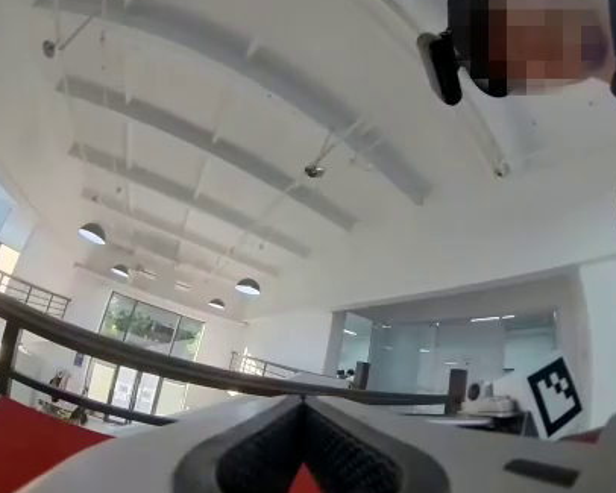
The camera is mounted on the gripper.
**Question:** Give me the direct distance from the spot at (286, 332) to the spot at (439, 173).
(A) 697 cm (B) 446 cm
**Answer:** (B)

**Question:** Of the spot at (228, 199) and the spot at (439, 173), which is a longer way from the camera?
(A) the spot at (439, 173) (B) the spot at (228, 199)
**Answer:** (B)

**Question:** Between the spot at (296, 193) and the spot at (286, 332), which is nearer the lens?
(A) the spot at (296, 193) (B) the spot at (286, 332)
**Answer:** (A)

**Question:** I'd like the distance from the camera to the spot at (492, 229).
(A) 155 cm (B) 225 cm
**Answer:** (B)

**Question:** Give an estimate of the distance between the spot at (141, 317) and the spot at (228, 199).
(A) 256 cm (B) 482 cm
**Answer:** (B)

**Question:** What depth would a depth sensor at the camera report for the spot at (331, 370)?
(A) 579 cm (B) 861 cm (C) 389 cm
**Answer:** (C)

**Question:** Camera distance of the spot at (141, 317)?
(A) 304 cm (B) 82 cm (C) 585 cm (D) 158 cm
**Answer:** (C)

